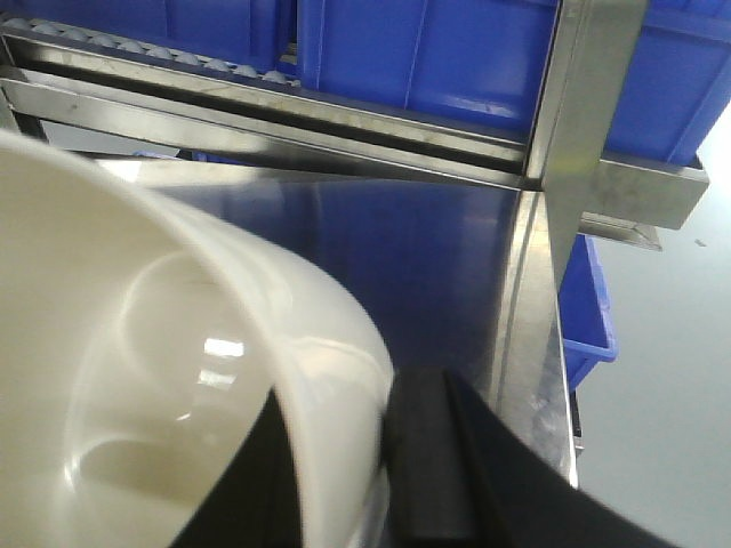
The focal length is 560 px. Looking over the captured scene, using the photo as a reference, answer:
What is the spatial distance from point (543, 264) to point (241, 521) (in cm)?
44.4

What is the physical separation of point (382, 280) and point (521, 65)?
0.892ft

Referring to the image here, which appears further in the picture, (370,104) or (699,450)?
(699,450)

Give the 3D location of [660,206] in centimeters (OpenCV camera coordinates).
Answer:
(31.1, -5.0, 59.8)

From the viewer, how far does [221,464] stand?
6.24 inches

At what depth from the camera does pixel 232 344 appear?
16.6cm

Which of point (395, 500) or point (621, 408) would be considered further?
point (621, 408)

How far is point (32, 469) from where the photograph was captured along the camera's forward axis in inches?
5.90

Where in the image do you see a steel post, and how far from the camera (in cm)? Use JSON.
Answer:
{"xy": [583, 91], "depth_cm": 49.3}

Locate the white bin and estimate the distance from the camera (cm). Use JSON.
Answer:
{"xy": [137, 343], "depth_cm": 16.3}

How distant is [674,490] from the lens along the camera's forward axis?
3.489 ft

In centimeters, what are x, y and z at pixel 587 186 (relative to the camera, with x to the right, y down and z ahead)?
(21.6, -6.6, 55.1)

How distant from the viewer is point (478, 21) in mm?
546

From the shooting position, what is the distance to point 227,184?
0.571 meters

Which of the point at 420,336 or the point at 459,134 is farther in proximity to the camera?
the point at 459,134

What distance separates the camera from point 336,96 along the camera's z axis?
2.013 ft

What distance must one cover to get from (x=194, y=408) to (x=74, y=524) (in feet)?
0.135

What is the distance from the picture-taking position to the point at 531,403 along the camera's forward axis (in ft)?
1.222

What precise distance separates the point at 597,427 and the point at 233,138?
96.2 centimetres
